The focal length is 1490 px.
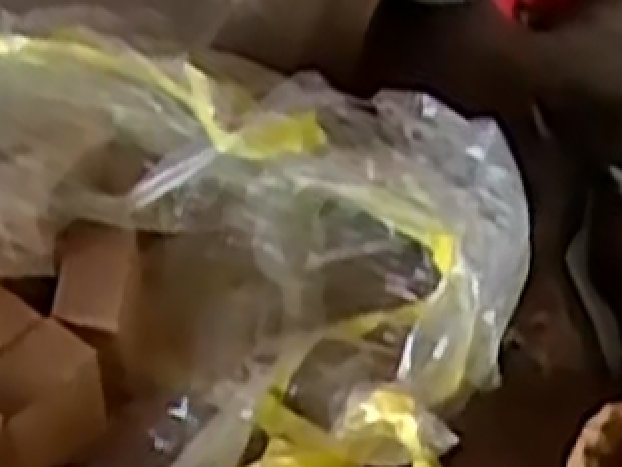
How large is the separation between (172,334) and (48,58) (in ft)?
0.46

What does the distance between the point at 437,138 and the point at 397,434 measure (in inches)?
5.96

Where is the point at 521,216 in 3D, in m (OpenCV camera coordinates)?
(0.091, -0.007, 0.655)

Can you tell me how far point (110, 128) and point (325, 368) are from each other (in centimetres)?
14.7

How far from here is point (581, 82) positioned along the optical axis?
840 millimetres

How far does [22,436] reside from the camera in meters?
0.63

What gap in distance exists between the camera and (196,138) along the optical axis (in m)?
0.68

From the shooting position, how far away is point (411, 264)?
2.395ft

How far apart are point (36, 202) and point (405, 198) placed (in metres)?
0.17

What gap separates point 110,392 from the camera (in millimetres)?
692

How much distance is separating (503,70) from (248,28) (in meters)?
0.16

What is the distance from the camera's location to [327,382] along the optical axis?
674 millimetres

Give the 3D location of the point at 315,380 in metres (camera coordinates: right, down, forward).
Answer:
(0.002, 0.067, 0.676)

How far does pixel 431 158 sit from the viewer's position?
684 mm

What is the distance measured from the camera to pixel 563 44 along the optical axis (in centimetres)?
84.5

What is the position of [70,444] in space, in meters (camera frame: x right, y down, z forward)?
(-0.108, 0.094, 0.659)

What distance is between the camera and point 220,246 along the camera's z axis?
72.5cm
